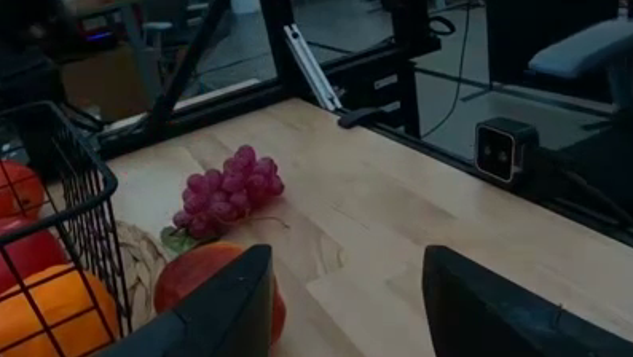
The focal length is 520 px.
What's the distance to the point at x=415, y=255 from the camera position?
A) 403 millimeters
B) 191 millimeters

A

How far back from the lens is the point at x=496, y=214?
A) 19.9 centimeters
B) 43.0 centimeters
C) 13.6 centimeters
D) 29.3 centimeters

B

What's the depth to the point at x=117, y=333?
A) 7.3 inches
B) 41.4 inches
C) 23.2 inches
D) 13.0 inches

D

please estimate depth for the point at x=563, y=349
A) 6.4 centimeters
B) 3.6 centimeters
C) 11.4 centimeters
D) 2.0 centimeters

A

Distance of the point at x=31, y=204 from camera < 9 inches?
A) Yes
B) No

B

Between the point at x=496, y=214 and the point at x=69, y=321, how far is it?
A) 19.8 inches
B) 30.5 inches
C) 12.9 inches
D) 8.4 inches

C

